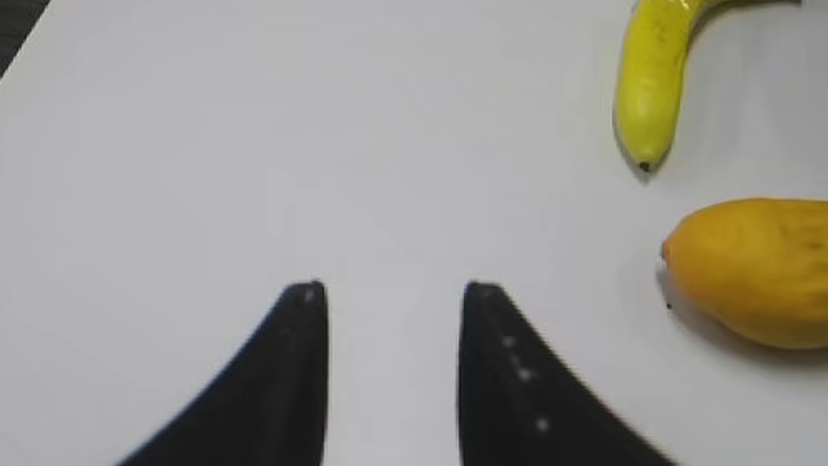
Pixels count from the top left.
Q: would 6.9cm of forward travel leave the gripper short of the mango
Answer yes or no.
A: yes
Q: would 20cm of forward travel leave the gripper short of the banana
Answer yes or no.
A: yes
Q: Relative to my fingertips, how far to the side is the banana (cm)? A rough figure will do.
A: right by 15cm
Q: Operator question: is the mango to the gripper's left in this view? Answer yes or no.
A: no
